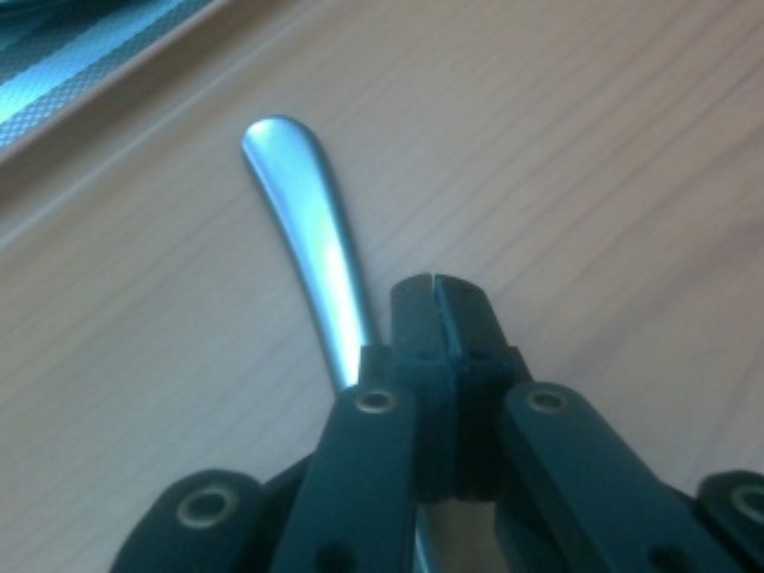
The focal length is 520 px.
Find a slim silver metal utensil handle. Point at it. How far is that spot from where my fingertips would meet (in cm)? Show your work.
Where the fingertips would meet: pixel (426, 321), depth ~ 11.4 cm
Slim silver metal utensil handle: pixel (282, 149), depth ~ 12.7 cm
Ahead = object depth - fingertip depth = 12.7 - 11.4 = 1.3 cm
Right of the fingertips ~ -3.4 cm
Down from the fingertips ~ -4.1 cm
Total distance = sqrt(ahead**2 + right**2 + down**2) = sqrt(1.3**2 + (-3.4)**2 + (-4.1)**2) = 5.5 cm
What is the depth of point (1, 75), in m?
0.140
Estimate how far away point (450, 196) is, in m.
0.127
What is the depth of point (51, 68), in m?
0.141
